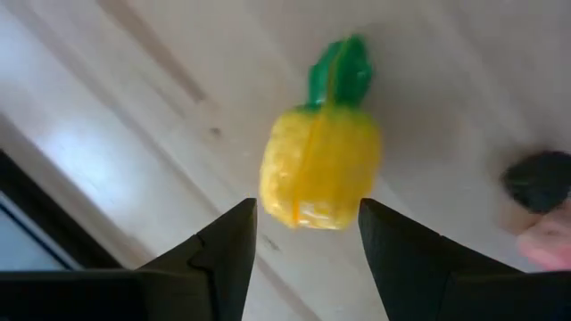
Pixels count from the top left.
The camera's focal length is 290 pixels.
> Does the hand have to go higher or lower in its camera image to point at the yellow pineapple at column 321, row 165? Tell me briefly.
In the picture, up.
